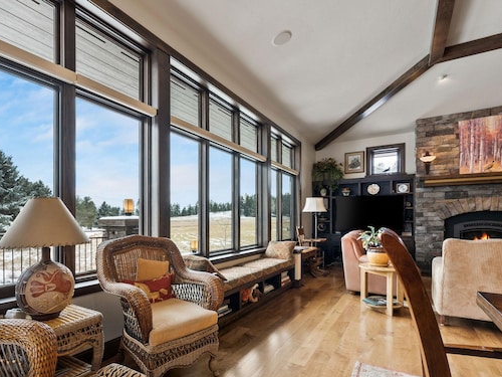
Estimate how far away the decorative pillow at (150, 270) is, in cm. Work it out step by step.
Edges: (136, 269), (169, 269)
Actual size ≈ 26.6 cm
Size in pixels = 169 − 136 = 33 px
Focal length ≈ 300 px
Distance from the camera = focal length × actual size ÷ size in pixels = 300 × 26.6 ÷ 33 = 241.8 cm
